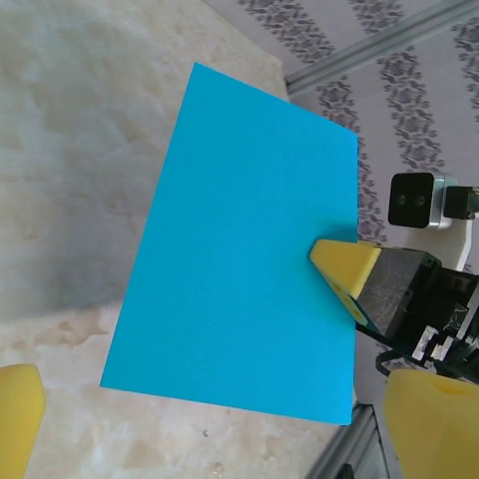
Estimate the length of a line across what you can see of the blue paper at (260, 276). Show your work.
Actual span ≈ 17.6 cm
Endpoints: (224, 404), (307, 111)
Apparent span = sqrt((307 - 224)^2 + (404 - 111)^2) = 305 px
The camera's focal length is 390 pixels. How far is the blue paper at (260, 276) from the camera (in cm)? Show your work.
Distance = focal length * actual span / apparent span = 390 * 17.6 / 305 = 22.5 cm
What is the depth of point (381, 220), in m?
0.794
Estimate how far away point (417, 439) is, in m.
0.080
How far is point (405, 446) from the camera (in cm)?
8.5
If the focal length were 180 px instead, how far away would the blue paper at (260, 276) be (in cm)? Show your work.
Distance = focal length * actual span / apparent span = 180 * 17.6 / 305 = 10.4 cm
